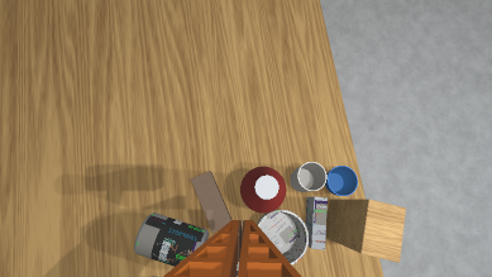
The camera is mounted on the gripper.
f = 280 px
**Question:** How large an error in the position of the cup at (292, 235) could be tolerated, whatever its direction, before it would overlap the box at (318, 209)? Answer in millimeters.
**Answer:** 10 millimeters.

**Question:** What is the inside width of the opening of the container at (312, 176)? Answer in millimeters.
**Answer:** 48 millimeters.

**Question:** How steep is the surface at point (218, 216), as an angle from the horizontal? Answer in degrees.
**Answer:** 0°.

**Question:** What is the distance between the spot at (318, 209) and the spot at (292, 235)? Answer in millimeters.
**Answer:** 85 millimeters.

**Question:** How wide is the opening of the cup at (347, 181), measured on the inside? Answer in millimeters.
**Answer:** 55 millimeters.

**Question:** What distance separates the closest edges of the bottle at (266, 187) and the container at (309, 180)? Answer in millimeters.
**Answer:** 34 millimeters.

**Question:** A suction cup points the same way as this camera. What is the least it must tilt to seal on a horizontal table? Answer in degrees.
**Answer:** 13°.

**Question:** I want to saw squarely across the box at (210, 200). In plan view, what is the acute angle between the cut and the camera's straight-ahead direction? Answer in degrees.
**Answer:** 66°.

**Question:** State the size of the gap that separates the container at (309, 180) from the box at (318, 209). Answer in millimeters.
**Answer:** 10 millimeters.

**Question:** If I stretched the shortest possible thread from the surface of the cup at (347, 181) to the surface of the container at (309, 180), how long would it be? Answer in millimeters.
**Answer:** 13 millimeters.

